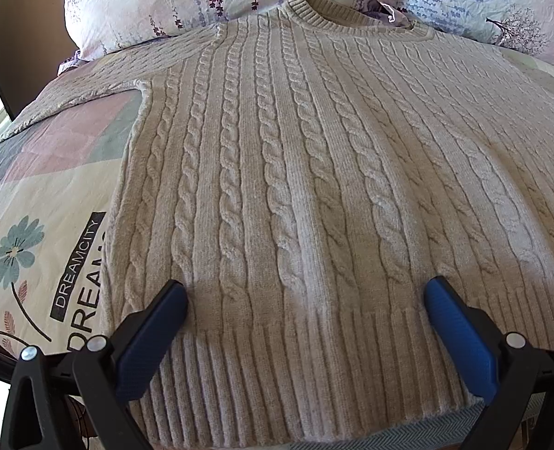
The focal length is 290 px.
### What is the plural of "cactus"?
Cacti or cactuses

### Distance of the spot at pixel column 457, row 345 from the lens?
0.073 metres

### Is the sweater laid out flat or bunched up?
Laid out flat

### Which is at less depth: the ribbed hem located at column 308, row 378 or the spot at pixel column 453, row 235?
The ribbed hem located at column 308, row 378

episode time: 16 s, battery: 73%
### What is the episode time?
The episode time is 16 seconds.

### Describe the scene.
A beige cable-knit sweater is spread out on a patterned bed cover, with its lower edge toward the camera. Two black gripper fingers with blue pads reach in at the bottom, near the hem. Floral-patterned fabric that looks like pillows lies at the far end.

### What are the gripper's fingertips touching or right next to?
The lower part of the knit sweater

